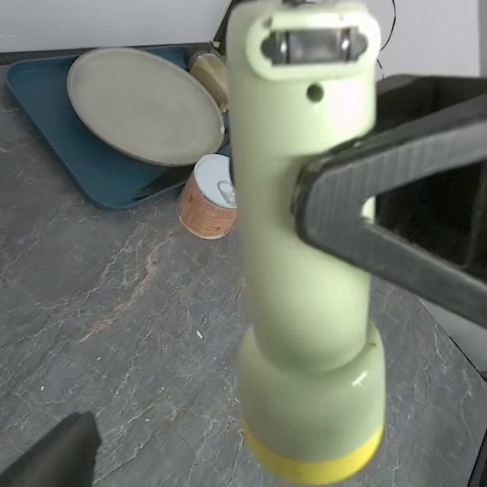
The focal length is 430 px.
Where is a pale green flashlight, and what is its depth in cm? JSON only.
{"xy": [301, 53], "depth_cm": 9.0}
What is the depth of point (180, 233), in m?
0.512
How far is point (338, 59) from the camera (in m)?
0.091
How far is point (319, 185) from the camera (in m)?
0.092
